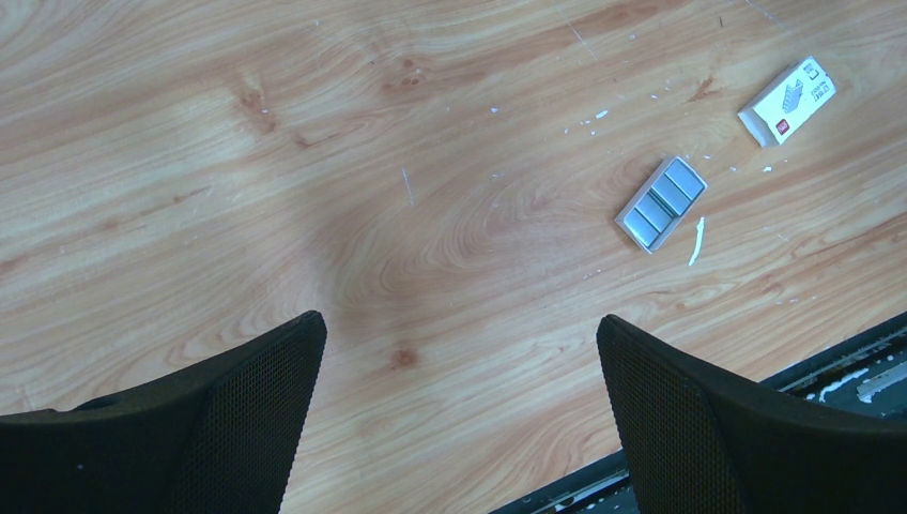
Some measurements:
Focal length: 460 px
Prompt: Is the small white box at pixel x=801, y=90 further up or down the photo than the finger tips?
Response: up

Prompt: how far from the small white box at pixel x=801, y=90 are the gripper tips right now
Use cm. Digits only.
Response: 29.6

